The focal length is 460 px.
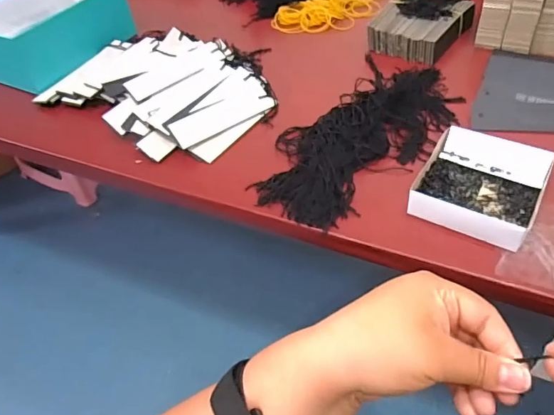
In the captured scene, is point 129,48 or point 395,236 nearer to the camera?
point 395,236

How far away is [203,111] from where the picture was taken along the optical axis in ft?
1.692

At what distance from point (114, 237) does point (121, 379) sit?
427mm

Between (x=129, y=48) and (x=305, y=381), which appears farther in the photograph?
(x=129, y=48)

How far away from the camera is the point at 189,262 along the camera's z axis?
144.6 cm

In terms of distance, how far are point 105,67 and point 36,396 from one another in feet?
3.130

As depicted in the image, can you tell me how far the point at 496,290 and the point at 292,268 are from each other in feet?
3.582

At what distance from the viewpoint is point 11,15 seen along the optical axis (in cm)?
71.9

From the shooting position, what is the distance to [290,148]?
19.48 inches

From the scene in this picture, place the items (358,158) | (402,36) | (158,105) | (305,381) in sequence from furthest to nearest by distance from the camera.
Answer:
1. (402,36)
2. (158,105)
3. (358,158)
4. (305,381)

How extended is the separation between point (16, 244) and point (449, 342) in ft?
4.658

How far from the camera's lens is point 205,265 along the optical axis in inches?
56.89

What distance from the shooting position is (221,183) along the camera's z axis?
0.480 meters

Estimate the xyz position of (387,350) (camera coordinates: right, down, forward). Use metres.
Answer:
(0.064, 0.082, 0.265)

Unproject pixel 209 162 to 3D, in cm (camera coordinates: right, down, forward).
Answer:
(-7.3, -4.9, 49.7)

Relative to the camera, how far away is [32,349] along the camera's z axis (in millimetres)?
1243

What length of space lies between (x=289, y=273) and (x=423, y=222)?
105.3cm

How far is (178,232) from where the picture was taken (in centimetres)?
146.9

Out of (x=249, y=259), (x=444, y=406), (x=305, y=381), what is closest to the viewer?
(x=305, y=381)

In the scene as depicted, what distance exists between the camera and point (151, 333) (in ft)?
4.442

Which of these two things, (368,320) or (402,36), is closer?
(368,320)

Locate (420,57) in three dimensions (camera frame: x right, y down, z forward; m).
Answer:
(0.183, -0.191, 0.582)

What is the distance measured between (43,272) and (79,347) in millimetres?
253
